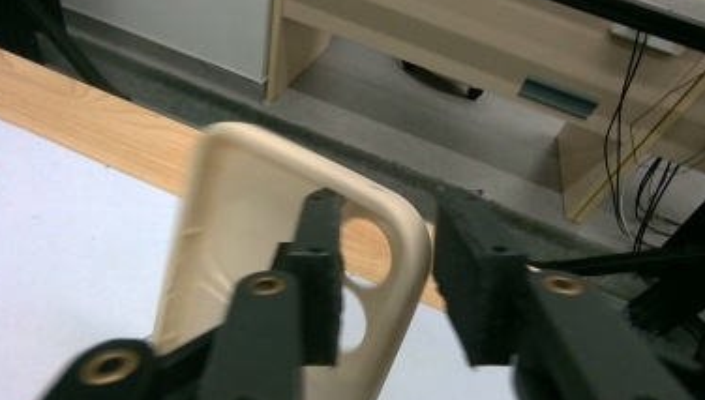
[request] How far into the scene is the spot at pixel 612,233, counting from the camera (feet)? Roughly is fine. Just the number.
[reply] 5
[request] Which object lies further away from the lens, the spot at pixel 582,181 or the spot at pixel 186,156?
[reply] spot at pixel 582,181
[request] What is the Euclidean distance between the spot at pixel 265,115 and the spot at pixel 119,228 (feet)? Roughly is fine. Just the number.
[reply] 4
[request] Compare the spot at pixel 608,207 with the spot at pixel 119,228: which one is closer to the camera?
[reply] spot at pixel 119,228
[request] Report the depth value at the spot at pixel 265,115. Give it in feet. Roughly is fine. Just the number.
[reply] 5
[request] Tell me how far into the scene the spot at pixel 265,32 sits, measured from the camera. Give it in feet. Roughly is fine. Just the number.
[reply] 4
